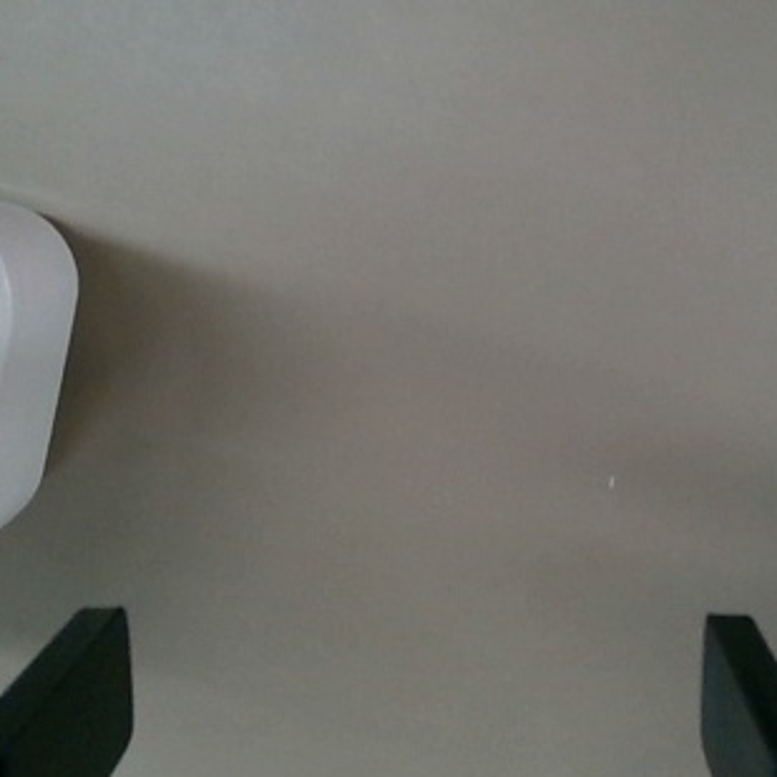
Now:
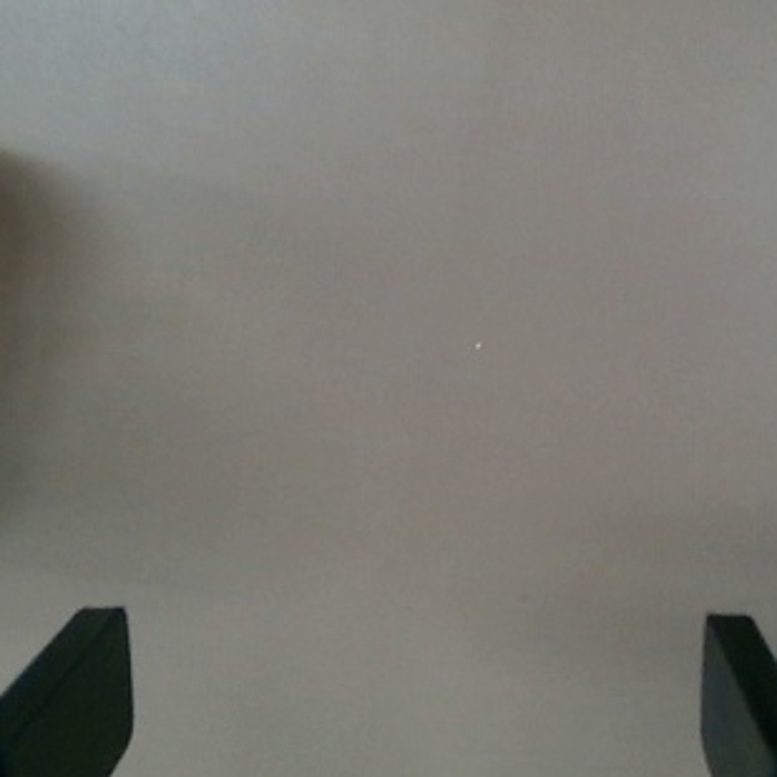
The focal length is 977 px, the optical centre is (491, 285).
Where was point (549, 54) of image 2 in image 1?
[721, 182]
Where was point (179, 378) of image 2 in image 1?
[297, 488]
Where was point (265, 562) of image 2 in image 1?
[368, 683]
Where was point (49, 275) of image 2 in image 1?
[171, 369]
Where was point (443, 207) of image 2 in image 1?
[591, 336]
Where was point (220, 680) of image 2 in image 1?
out of view
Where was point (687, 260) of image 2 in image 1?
out of view
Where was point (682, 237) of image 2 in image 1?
out of view
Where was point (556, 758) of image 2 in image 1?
out of view
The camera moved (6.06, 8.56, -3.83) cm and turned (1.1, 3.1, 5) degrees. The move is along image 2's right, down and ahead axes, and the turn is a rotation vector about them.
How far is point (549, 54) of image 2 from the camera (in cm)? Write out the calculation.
Same point in image 1: (721, 182)
Lens distortion: small
Without the rotation = (721, 182) rotated by (-1.1, -3.1, -5) degrees = (657, 185)
Shift in y = 185 - 54 = 131 px
Pixels from centre = 185 - 285 = -100 px
Depth = (focal length * move down - pixels from centre * move ahead) / shift = (977 * 8.56 - (-100) * (-3.83)) / 131 = (8363.12 - 383) / 131 = 7980.12 / 131 = 60.9 cm
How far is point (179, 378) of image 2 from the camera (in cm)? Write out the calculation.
Same point in image 1: (297, 488)
Lens distortion: small
Without the rotation = (297, 488) rotated by (-1.1, -3.1, -5) degrees = (260, 529)
Shift in y = 529 - 378 = 151 px
Pixels from centre = 529 - 285 = 244 px
Depth = (focal length * move down - pixels from centre * move ahead) / shift = (977 * 8.56 - 244 * (-3.83)) / 151 = (8363.12 - (-934.52)) / 151 = 9297.64 / 151 = 61.6 cm
